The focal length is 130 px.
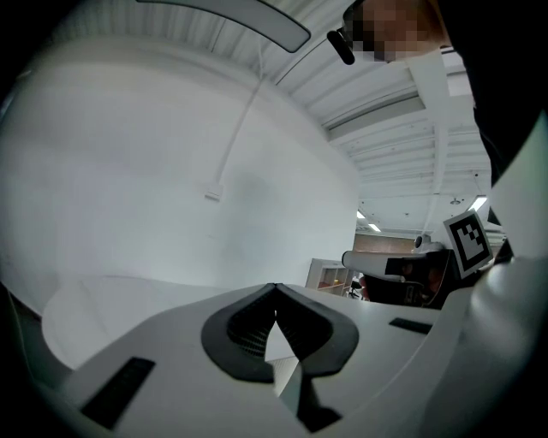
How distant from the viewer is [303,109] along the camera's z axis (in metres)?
1.195

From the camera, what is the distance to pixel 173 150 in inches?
23.36

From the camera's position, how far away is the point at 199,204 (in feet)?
2.274

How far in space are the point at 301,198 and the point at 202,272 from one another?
3.155ft

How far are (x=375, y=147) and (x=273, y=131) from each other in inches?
56.62

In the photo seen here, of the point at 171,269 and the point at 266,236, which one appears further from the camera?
the point at 266,236

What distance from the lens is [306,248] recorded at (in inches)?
46.44

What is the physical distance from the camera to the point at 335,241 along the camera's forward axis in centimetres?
145.4

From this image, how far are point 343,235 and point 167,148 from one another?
193.9 centimetres

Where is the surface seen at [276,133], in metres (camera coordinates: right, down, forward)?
(0.027, -0.735, 0.994)

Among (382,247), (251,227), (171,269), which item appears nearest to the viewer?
(171,269)

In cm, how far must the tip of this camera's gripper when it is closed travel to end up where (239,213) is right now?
76.3

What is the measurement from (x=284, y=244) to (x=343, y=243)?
99.7 centimetres

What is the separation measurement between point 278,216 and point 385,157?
1.858 m

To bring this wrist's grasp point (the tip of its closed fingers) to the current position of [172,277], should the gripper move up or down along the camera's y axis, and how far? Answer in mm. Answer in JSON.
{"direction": "down", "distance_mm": 288}

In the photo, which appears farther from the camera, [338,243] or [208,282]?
[338,243]

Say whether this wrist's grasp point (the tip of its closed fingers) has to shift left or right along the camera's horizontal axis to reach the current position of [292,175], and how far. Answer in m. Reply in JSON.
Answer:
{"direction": "right", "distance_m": 0.152}

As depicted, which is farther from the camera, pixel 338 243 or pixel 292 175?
pixel 338 243

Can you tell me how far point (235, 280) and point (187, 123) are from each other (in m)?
1.082

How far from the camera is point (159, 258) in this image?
0.569 metres

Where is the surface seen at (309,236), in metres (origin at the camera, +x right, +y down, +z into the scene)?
(0.340, 0.166, 1.201)

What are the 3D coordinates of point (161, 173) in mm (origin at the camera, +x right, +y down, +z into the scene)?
(-629, -258, 568)

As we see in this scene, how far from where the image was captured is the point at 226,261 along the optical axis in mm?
785

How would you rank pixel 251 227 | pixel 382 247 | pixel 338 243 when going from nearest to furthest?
pixel 251 227 → pixel 338 243 → pixel 382 247

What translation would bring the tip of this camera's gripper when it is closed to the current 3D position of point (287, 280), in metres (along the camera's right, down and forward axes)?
(0.109, 0.479, 0.950)

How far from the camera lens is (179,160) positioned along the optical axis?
61.8 centimetres

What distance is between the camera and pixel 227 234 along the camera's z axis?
789 millimetres
